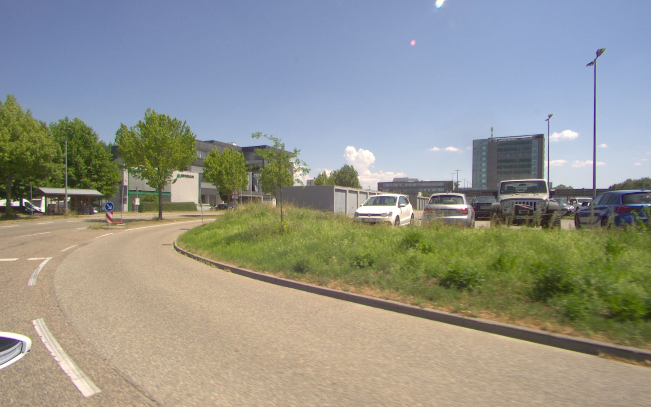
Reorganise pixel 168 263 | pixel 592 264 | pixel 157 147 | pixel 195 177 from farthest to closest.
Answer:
pixel 195 177 → pixel 157 147 → pixel 168 263 → pixel 592 264

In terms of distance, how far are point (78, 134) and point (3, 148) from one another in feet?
52.6

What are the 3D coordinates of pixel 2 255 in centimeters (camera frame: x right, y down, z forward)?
(-1030, 142, 1061)

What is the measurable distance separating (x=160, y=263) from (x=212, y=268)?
1935mm

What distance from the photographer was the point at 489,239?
8.77 metres

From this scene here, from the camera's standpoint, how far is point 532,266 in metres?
5.91

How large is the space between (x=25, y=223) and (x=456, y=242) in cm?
2869

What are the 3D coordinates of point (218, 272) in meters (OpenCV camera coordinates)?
(-2.77, 1.55, 8.63)

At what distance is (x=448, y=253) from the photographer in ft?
24.5

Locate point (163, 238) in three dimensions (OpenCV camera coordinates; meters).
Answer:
(-8.64, 1.49, 17.71)

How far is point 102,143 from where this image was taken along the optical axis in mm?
40476

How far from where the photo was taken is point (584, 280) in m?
4.99

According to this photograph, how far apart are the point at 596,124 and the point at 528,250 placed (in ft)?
65.8

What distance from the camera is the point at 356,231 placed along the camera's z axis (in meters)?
10.4

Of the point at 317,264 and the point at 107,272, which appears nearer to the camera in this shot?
the point at 317,264

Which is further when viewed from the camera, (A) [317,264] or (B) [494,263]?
(A) [317,264]

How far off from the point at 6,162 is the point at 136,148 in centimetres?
860

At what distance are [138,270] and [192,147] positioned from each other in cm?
2451

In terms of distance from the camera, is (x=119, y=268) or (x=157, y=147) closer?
(x=119, y=268)

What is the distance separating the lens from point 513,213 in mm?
10162

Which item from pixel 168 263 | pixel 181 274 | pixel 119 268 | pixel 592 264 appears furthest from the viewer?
pixel 168 263

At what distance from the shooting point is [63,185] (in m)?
36.7

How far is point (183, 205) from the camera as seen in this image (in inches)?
2122
